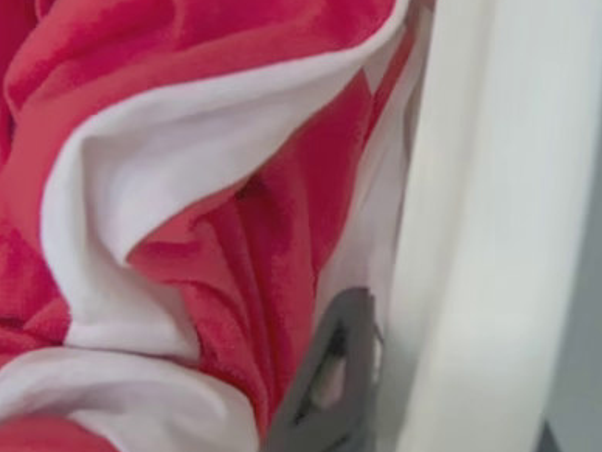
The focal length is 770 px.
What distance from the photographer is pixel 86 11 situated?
117 millimetres

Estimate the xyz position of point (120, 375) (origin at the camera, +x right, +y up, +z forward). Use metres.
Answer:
(-0.029, -0.024, 0.129)

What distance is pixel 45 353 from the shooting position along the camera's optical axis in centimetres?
13.3

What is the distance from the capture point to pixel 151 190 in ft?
0.363

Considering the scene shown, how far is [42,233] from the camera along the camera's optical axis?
11.5 cm

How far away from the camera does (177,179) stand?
0.111m

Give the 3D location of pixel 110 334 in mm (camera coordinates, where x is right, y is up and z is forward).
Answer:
(-30, -18, 129)

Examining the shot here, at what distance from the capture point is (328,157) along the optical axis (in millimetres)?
136

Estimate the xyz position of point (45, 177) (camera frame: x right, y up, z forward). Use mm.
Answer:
(-36, 7, 113)

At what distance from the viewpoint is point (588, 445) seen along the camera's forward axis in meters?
0.193

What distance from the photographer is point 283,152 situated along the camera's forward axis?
131 millimetres

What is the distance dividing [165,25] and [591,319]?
13.5 cm

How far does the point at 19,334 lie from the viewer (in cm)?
14.4
